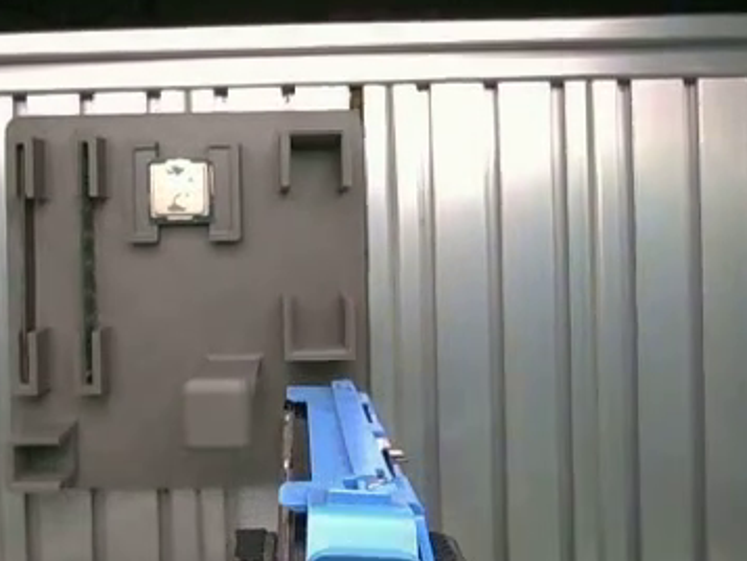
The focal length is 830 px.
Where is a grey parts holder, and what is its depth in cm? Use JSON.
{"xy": [185, 248], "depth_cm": 47.9}
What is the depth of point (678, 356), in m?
0.491
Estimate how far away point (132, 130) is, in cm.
48.0
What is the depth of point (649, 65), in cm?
48.9
